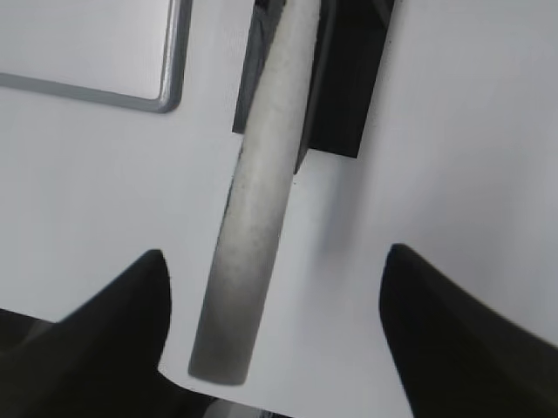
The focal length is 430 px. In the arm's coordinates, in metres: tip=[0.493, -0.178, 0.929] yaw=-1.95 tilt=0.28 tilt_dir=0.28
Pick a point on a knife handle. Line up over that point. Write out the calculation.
Knife handle: pixel (258, 201)
Where the gripper would land: (280, 272)
Offset right in the image: about -0.005 m
Offset up in the image: about 0.022 m
Image right, in the arm's axes = (cos(yaw), sin(yaw)) = (cos(-1.95), sin(-1.95)) = (-0.370, -0.929)
Image up, in the arm's axes = (-sin(yaw), cos(yaw)) = (0.929, -0.370)
Move = offset right * image right + offset up * image up = -0.005 * (-0.370, -0.929) + 0.022 * (0.929, -0.370) = (0.022, -0.003) m
Target = tip + move = (0.493, -0.178) + (0.022, -0.003) = (0.515, -0.181) m
Length of the move = sqrt(0.022^2 + (-0.003)^2) = 0.022 m
Already lined up (within 0.02 m)? 0.022 >= 0.02, so no
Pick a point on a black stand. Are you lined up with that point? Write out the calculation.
Black stand: pixel (349, 78)
Where the gripper would land: (280, 272)
Offset right in the image: about 0.020 m
Offset up in the image: about 0.063 m
Image right, in the arm's axes = (cos(yaw), sin(yaw)) = (cos(-1.95), sin(-1.95)) = (-0.370, -0.929)
Image up, in the arm's axes = (-sin(yaw), cos(yaw)) = (0.929, -0.370)
Move = offset right * image right + offset up * image up = 0.020 * (-0.370, -0.929) + 0.063 * (0.929, -0.370) = (0.051, -0.042) m
Target = tip + move = (0.493, -0.178) + (0.051, -0.042) = (0.544, -0.220) m
Length of the move = sqrt(0.051^2 + (-0.042)^2) = 0.066 m
Lined up (within 0.02 m)? 0.066 >= 0.02, so no
